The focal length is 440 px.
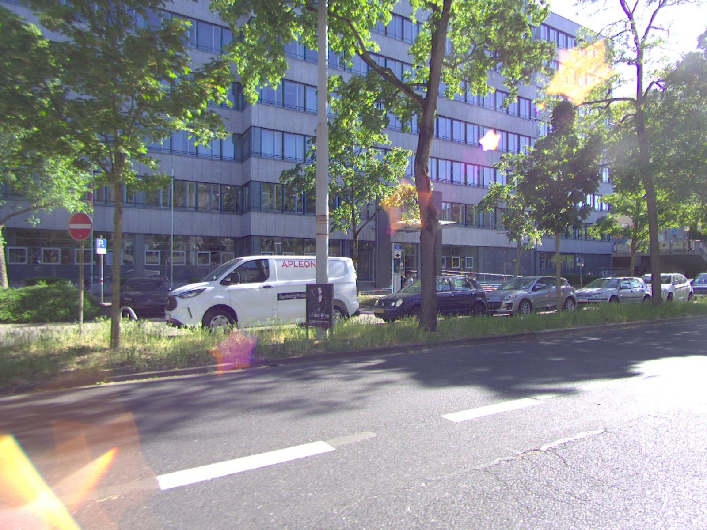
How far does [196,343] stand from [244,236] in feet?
83.1

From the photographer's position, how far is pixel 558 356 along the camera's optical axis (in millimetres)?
8216

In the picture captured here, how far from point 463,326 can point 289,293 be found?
177 inches

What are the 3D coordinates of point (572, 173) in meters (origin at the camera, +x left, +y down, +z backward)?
(-6.67, -2.68, -13.48)

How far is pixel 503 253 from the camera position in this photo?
44.7 m

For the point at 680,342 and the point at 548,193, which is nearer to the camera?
the point at 680,342

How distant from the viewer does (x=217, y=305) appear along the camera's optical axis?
10337 millimetres

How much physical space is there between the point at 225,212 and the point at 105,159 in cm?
2490

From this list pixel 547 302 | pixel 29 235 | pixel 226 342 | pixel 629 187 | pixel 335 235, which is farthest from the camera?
pixel 335 235

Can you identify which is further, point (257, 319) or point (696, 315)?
point (696, 315)

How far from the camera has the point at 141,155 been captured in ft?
27.2

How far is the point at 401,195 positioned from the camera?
76.8 feet

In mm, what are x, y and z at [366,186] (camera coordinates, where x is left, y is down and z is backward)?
(-626, -3738, -21493)

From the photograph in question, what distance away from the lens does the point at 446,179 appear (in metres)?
40.6

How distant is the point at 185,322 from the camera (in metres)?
9.16

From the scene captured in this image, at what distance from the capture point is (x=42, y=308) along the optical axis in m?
15.0

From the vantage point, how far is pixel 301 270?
1126cm

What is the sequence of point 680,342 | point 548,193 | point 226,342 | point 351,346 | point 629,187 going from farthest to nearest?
1. point 629,187
2. point 548,193
3. point 680,342
4. point 351,346
5. point 226,342

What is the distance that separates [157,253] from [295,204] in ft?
34.0

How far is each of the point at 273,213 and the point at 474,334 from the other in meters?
23.3

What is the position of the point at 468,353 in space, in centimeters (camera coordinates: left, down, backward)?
(-225, 167, -857)

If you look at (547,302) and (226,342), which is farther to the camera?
(547,302)

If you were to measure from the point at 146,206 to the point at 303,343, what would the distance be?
25.0m
